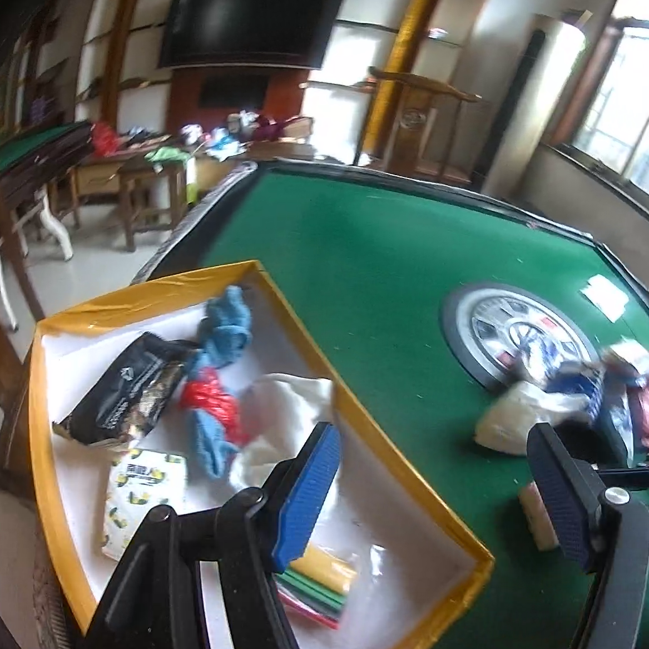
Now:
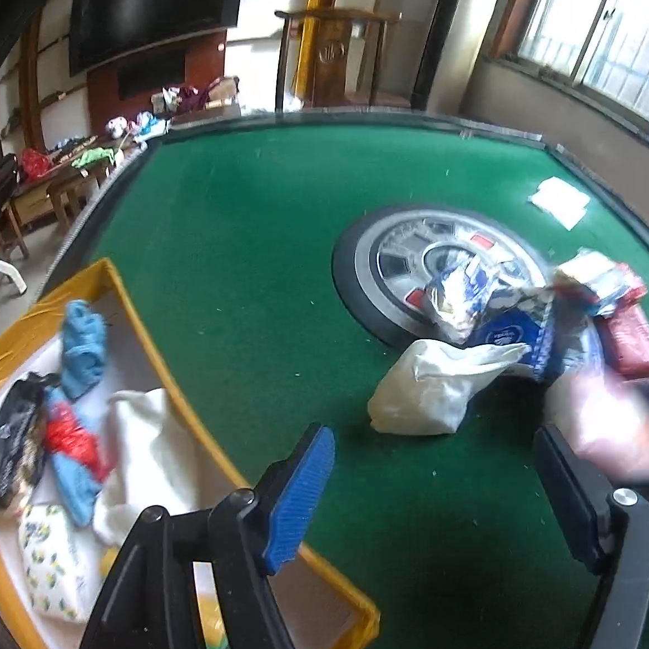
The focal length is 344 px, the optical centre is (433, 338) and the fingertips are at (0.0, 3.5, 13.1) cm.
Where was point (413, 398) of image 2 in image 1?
[513, 422]
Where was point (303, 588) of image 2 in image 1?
[421, 544]
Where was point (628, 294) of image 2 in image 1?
out of view
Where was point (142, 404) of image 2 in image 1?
[307, 388]
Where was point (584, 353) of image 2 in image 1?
[625, 411]
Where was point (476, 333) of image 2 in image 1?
[550, 388]
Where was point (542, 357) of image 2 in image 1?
[596, 410]
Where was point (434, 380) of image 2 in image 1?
[531, 409]
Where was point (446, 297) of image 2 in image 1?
[531, 359]
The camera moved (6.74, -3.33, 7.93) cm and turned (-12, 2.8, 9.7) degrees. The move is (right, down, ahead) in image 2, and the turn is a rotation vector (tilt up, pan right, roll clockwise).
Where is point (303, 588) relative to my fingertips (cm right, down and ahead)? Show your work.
Same point in image 1: (421, 544)
Lens distortion: too large to triangulate
Depth by eye ≈ 13.4 cm
Right of the camera ≈ -6.7 cm
Down from the camera ≈ 13.0 cm
Offset = (right, down, depth) - fingertips = (-6.7, 13.0, 13.4) - (0.0, 3.5, 13.1) = (-6.7, 9.5, 0.3) cm
Would the fingertips close on that exact spot? no
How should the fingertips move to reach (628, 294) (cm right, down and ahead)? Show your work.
Same point in image 1: out of view, so can't triangulate
Depth by eye ≈ 28.1 cm
Right of the camera ≈ 18.2 cm
Down from the camera ≈ -4.1 cm
Offset = (right, down, depth) - fingertips = (18.2, -4.1, 28.1) - (0.0, 3.5, 13.1) = (18.2, -7.6, 15.0) cm
Would the fingertips close on that exact spot? no
